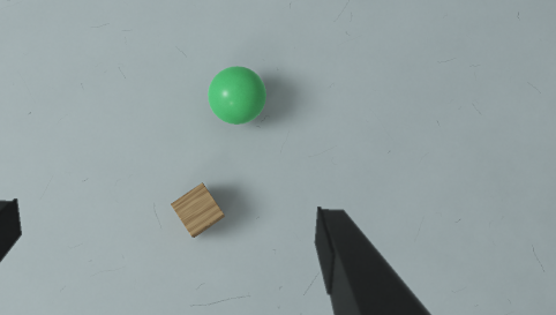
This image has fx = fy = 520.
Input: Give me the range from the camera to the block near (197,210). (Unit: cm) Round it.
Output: 33
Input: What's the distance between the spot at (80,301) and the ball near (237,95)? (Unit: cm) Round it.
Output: 17
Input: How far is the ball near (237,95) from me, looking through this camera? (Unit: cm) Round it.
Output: 33
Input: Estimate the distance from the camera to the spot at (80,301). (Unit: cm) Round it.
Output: 34
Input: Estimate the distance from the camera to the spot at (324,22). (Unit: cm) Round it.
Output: 39
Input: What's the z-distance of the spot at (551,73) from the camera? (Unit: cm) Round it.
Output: 39
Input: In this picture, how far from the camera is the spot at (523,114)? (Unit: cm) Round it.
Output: 39
